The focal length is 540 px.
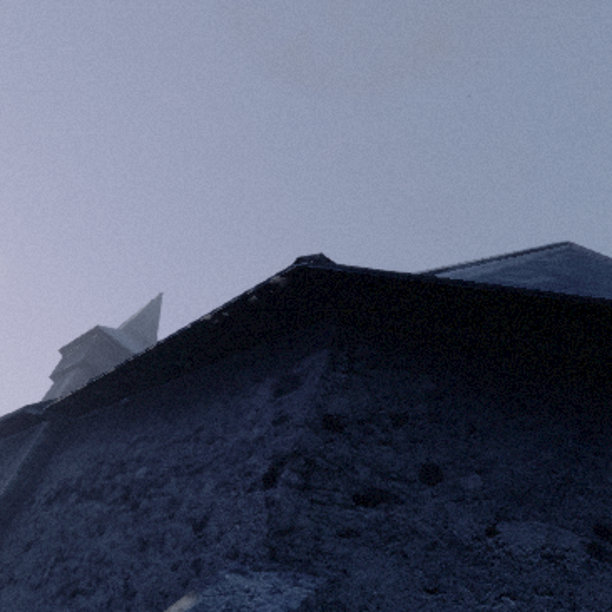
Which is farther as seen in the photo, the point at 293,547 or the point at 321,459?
the point at 321,459

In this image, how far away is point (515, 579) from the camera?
311 cm

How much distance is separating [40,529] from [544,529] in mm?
5785

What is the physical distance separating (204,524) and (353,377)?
5.25 feet

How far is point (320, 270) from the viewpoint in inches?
156

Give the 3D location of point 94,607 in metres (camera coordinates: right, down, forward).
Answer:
(-1.81, 2.59, 4.12)

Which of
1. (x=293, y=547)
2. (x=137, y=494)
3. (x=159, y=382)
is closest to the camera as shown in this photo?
(x=293, y=547)

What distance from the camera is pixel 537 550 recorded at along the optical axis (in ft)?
10.6

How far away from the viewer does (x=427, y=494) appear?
3478 mm

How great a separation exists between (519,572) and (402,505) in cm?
73

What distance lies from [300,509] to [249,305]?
1.80m

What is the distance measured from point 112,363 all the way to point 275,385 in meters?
19.7

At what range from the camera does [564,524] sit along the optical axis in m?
3.32

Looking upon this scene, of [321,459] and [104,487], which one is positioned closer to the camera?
[321,459]

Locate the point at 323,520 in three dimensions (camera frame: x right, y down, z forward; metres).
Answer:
(0.10, 1.41, 3.38)

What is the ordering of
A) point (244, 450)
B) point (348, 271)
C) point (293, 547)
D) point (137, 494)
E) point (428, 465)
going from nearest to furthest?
point (293, 547) < point (428, 465) < point (348, 271) < point (244, 450) < point (137, 494)

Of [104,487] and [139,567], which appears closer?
[139,567]

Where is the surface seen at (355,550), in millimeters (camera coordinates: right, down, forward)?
(297, 1537, 3244)

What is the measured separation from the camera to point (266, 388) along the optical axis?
4.59 metres

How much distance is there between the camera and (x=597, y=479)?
3.51 metres

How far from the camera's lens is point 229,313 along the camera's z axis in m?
4.70

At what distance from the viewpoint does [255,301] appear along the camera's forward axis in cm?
449

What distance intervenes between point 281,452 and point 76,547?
2.98 metres
